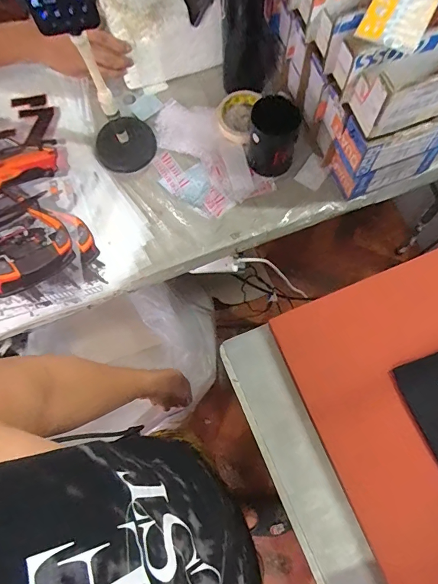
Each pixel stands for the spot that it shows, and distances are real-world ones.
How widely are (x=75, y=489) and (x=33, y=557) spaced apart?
1.75 inches

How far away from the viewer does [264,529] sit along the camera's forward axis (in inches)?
45.39

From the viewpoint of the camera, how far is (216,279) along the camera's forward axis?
1.366m

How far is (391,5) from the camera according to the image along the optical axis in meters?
0.527

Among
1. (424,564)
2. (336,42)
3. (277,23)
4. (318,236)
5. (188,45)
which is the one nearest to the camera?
(424,564)

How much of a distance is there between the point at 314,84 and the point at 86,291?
0.523 m

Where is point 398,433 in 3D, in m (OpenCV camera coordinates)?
(0.214, 0.171, 0.442)

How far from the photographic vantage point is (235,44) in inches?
29.86

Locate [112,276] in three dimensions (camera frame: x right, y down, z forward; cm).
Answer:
(-17.7, -1.8, 68.2)

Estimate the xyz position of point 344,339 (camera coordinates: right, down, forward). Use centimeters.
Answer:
(15.6, 6.2, 47.4)

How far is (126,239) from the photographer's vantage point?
71.4 centimetres

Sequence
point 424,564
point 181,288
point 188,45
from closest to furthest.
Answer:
point 424,564
point 188,45
point 181,288

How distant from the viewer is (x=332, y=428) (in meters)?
0.462

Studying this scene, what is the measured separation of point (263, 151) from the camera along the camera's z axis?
693mm

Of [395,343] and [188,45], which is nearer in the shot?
[395,343]

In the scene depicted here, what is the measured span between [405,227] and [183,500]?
56.78 inches

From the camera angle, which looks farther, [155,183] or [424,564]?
[155,183]

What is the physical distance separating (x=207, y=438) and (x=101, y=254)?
0.852 m

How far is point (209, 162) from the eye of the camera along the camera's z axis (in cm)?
76.8

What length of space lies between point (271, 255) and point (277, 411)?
107.8 centimetres

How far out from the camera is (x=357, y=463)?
0.446m

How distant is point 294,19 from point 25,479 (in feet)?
2.392
